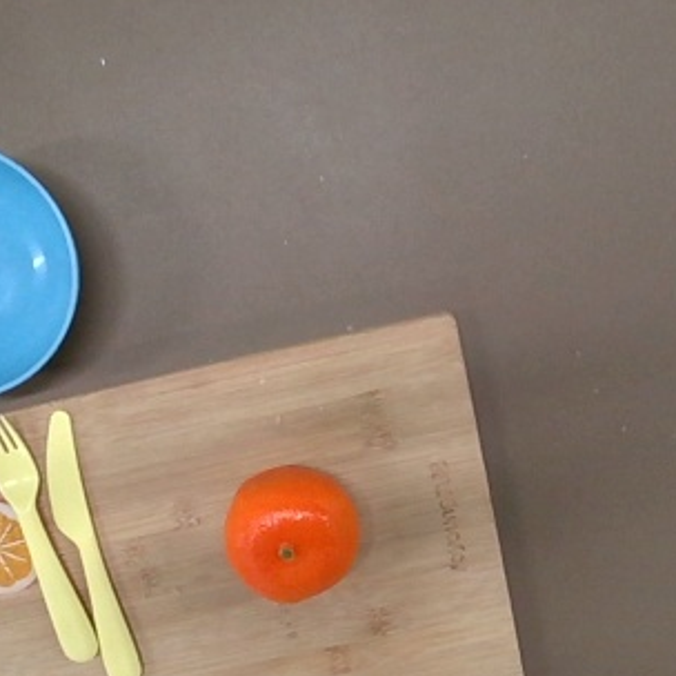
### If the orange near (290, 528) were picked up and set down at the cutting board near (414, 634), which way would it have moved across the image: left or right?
Right.

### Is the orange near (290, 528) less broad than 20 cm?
Yes.

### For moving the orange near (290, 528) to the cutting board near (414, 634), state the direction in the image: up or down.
Down.

